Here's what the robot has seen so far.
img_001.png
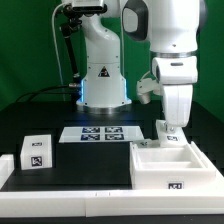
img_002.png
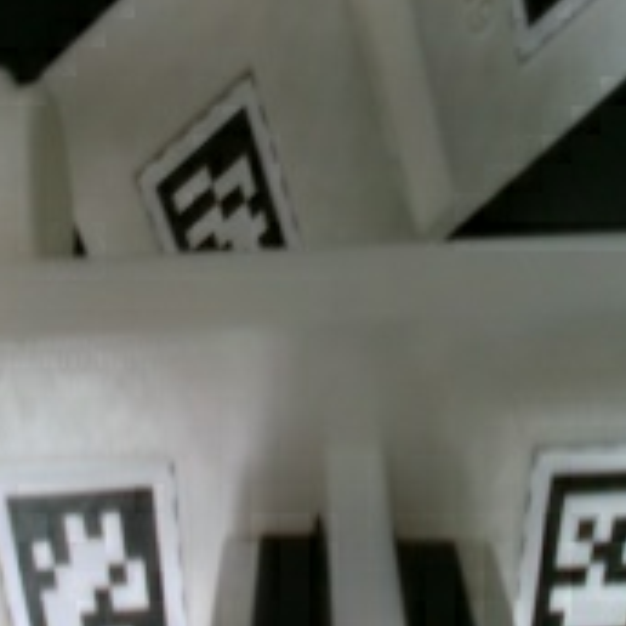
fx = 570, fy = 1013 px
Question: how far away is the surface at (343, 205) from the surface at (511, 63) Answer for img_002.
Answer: In the real scene, the surface at (511, 63) and the surface at (343, 205) are separated by 1.5 in, point to point.

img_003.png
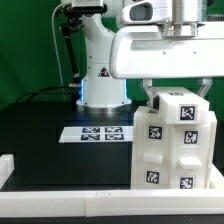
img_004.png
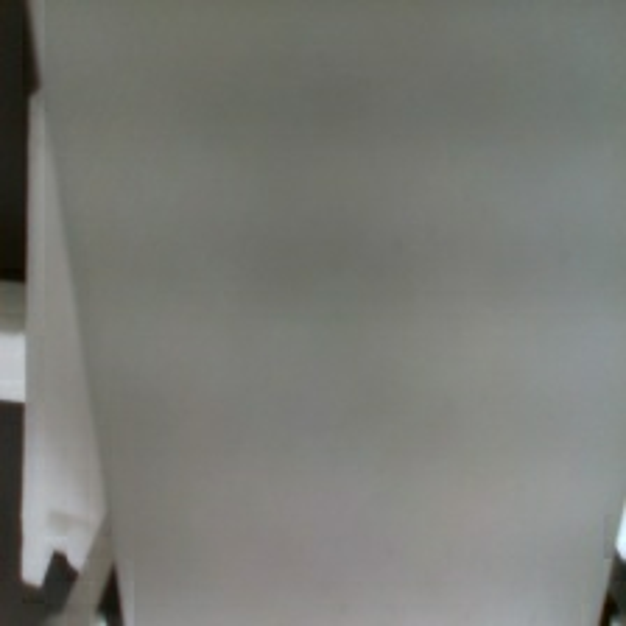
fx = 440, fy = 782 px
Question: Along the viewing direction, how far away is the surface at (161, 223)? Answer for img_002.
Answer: The distance between the lens and the surface at (161, 223) is 4.6 in.

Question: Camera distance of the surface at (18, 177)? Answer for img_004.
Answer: The depth of the surface at (18, 177) is 8.3 in.

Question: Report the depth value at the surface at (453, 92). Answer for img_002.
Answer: Measured from the camera, the surface at (453, 92) is 4.6 in away.

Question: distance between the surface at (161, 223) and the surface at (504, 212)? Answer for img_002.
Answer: The straight-line distance between the surface at (161, 223) and the surface at (504, 212) is 2.9 in.

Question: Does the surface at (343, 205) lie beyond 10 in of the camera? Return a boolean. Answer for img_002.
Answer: false

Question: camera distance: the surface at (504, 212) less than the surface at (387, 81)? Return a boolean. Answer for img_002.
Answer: false

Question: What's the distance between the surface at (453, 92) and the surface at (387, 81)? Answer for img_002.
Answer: Measured in 3D, the distance from the surface at (453, 92) to the surface at (387, 81) is 1.0 in.

